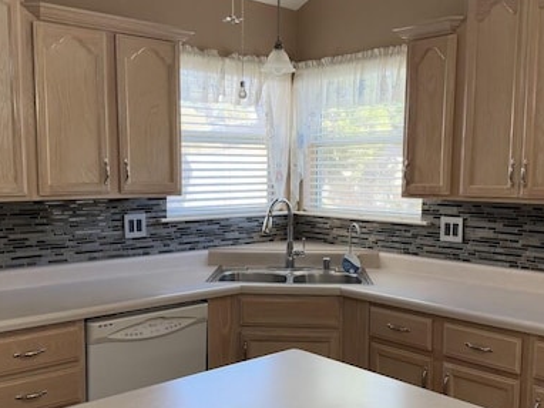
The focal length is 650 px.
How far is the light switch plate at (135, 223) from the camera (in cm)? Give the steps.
Edges: (135, 212), (135, 238)
Real size ≈ 14.1 cm
Apparent size = 238 − 212 = 26 px
Distance = focal length × real size / apparent size = 650 × 14.1 / 26 = 352.5 cm
